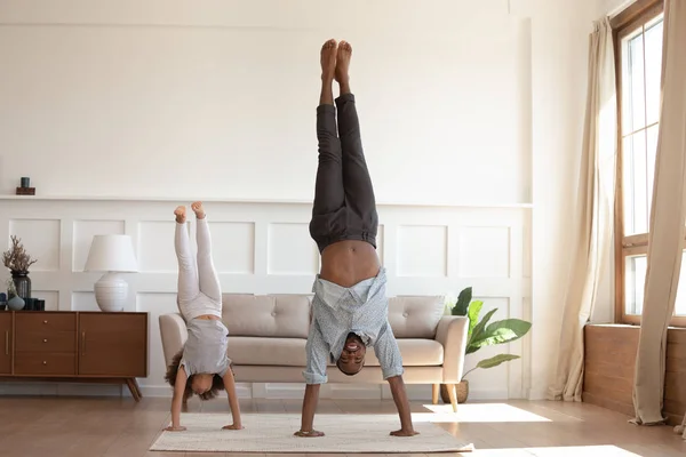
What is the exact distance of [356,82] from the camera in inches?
298

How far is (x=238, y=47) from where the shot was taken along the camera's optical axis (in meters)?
7.49

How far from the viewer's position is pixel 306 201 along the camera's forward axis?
7.29m

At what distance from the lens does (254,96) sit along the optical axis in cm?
748

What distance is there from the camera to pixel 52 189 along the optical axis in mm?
7324

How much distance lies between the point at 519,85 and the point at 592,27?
29.2 inches

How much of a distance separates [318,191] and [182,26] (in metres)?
3.48

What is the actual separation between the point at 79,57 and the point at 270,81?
1.55m

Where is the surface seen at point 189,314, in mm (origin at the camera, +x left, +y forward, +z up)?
(844, 5027, -474)

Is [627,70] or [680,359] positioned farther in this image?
[627,70]

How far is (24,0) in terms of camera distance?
7391 mm

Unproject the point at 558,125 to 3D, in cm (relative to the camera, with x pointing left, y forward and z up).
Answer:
(-177, 753, 85)

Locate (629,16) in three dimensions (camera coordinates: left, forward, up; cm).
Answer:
(-221, 706, 163)

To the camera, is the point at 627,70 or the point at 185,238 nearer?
the point at 185,238

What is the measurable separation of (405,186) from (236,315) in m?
1.79

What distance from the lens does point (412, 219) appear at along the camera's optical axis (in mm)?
7449

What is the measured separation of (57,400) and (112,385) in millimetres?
501

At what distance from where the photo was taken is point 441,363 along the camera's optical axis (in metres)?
6.29

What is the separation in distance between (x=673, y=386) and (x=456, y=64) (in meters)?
3.22

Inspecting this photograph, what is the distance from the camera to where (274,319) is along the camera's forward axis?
22.4ft
